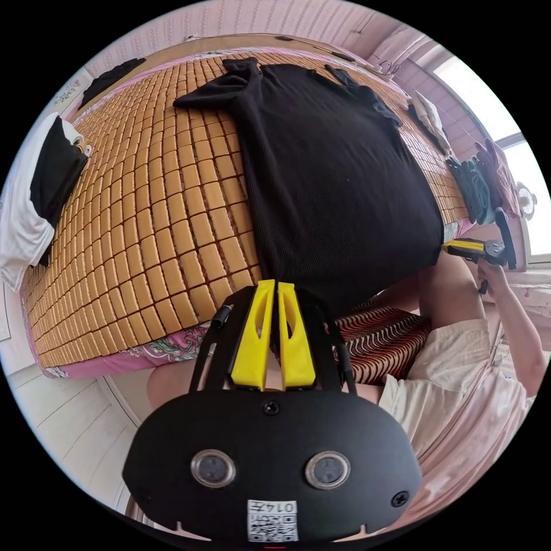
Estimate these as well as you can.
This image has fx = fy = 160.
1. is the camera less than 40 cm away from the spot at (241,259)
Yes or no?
Yes.
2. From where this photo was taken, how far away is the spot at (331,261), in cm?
22.8 cm.
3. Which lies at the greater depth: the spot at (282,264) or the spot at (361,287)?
The spot at (361,287).
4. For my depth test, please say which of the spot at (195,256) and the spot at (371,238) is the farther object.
The spot at (371,238).
